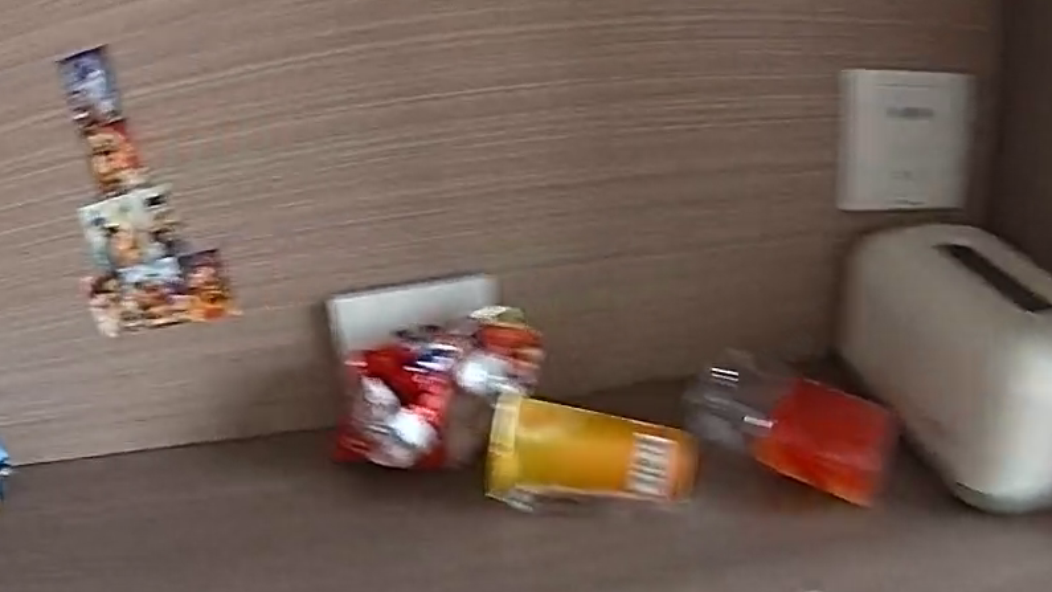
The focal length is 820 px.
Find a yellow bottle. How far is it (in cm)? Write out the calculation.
Position in the image: (589, 454)
Edge pixels: (488, 444), (692, 487)
Apparent span = √((692 - 488)² + (487 - 444)²) = 208 px
True span ≈ 9.9 cm
Distance = focal length × true span / apparent span = 820 × 9.9 / 208 = 39.0 cm
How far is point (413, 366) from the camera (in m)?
0.400
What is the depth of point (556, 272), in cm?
44.1
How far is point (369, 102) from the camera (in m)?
0.389
